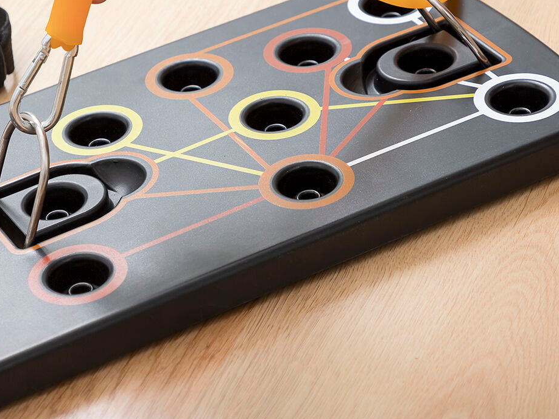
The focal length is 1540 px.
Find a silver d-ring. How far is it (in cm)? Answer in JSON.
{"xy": [41, 173], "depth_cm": 61.3}
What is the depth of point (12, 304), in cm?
58.5
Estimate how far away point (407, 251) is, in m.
0.626
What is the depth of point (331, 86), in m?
0.687
